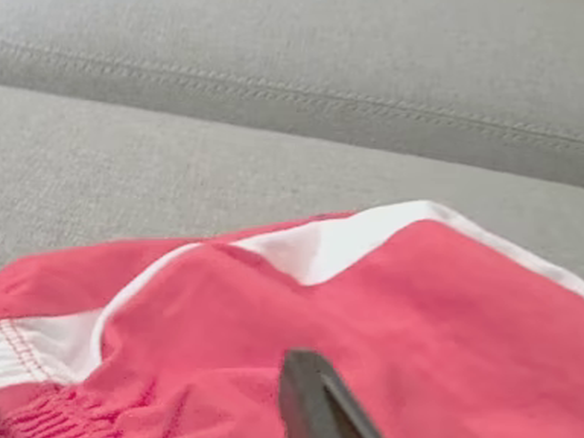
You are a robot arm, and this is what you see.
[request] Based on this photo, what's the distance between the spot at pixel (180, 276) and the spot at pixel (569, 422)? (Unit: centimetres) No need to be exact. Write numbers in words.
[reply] Ten centimetres.
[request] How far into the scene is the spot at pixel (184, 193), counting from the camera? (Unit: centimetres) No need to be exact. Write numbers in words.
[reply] Thirty centimetres.
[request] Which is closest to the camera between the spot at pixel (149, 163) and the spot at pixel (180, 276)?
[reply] The spot at pixel (180, 276).
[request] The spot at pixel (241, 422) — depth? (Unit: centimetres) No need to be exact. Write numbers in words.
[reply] Sixteen centimetres.
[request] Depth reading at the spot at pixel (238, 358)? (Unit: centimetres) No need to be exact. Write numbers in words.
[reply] Eighteen centimetres.
